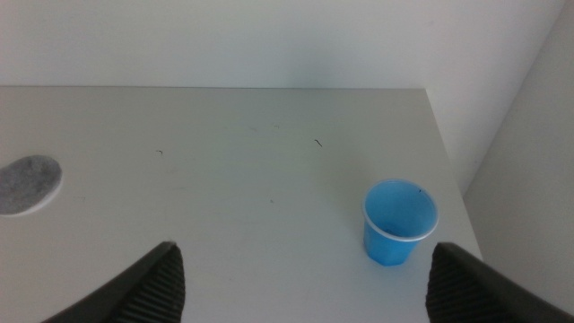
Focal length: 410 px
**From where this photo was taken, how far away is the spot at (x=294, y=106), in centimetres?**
Approximately 61.1 centimetres.

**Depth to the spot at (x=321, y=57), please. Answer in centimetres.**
Somewhere near 59.9 centimetres.

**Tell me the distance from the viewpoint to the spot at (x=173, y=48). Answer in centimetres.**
Looks like 58.8 centimetres.

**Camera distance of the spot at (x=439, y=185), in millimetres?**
Maybe 508 millimetres.

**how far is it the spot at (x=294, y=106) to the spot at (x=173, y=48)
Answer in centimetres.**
Close to 19.4 centimetres.

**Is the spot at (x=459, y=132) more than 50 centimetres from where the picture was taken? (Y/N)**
Y

